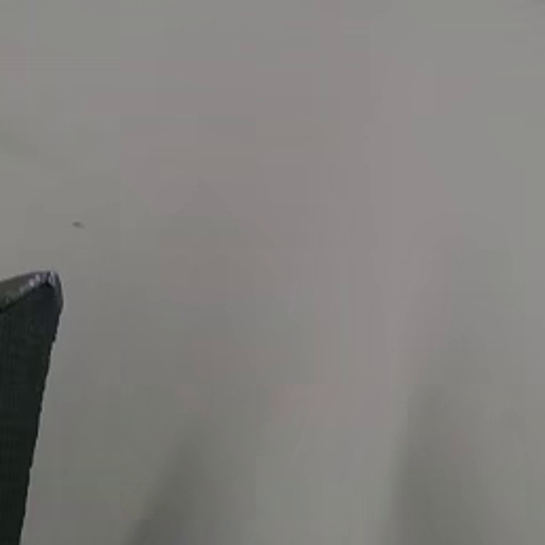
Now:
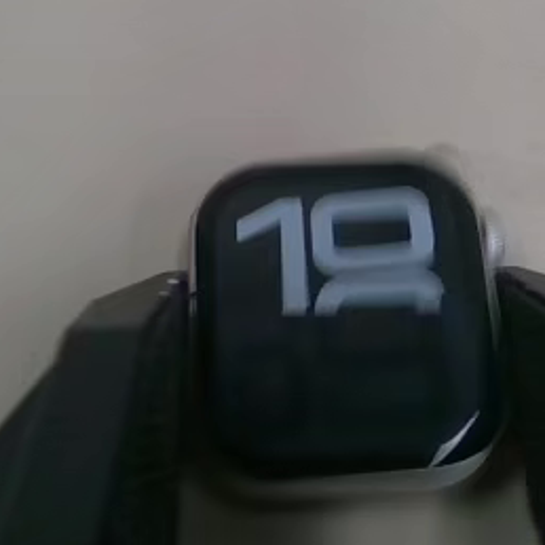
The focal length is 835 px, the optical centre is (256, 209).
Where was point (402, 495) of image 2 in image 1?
out of view
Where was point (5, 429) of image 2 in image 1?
on the gripper
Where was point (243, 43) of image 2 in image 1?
out of view
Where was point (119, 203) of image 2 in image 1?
out of view
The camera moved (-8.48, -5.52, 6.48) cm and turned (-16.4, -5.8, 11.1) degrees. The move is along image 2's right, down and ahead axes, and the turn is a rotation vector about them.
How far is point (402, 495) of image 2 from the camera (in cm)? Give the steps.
In image 1: out of view, so can't triangulate
Depth by eye ≈ 9.4 cm
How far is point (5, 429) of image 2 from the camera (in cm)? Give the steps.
In image 1: it moves with the camera, so can't triangulate
Depth by eye ≈ 6.7 cm
